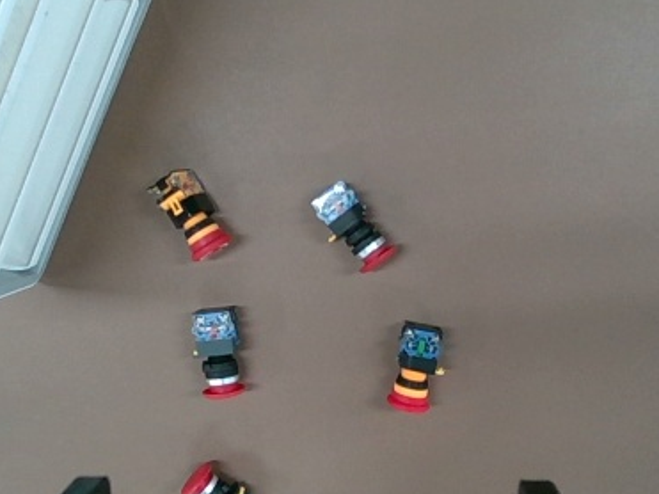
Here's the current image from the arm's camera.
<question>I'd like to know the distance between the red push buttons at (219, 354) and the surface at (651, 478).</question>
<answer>415 mm.</answer>
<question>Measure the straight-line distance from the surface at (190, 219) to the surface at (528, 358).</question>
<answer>324 mm.</answer>
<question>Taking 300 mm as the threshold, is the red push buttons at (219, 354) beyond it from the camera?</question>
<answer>Yep.</answer>
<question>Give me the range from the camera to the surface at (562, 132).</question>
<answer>592 mm.</answer>
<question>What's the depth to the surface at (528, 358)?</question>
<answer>616 mm.</answer>
